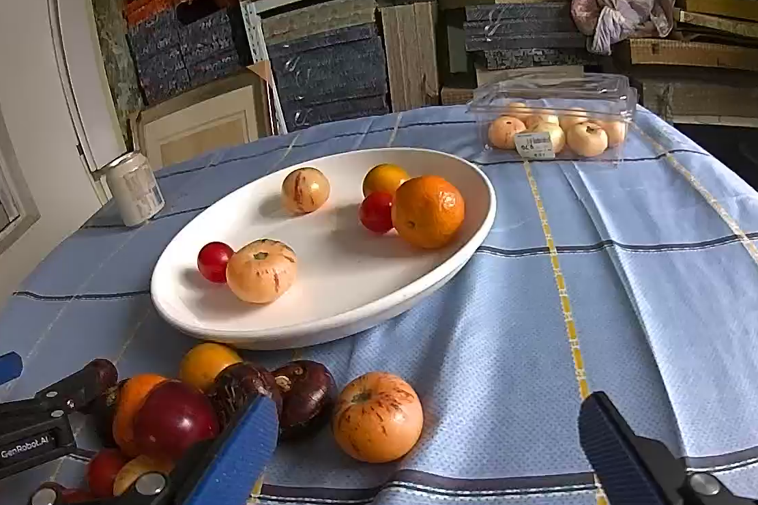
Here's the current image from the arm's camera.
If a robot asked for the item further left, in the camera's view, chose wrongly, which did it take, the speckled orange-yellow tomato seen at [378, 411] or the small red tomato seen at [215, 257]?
The speckled orange-yellow tomato
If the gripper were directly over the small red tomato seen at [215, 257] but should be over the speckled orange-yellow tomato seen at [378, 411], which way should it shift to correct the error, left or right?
Right
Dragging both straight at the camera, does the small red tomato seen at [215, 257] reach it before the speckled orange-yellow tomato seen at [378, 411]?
No
